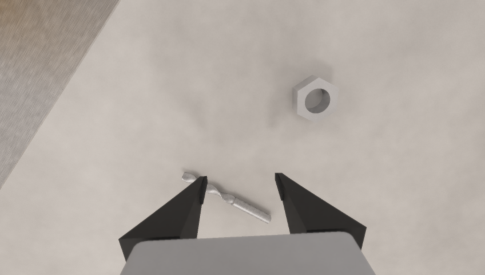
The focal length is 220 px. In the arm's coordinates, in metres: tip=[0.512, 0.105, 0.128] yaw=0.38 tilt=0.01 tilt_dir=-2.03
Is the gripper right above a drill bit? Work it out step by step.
Drill bit: pixel (231, 200)
Where the gripper would land: (240, 155)
Offset right in the image ≈ -0.011 m
Offset up in the image ≈ -0.047 m
Image right, in the arm's axes = (cos(yaw), sin(yaw)) = (cos(0.38), sin(0.38)) = (0.929, 0.371)
Image up, in the arm's axes = (-sin(yaw), cos(yaw)) = (-0.371, 0.929)
Move = offset right × image right + offset up × image up = -0.011 × (0.929, 0.371) + (-0.047) × (-0.371, 0.929) = (0.007, -0.048) m
Goal = tip + move = (0.512, 0.105) + (0.007, -0.048) = (0.519, 0.057) m
Distance to move = √(0.007² + (-0.048)²) = 0.049 m
Lined up (within 0.02 m)? 0.049 ≥ 0.02, so no
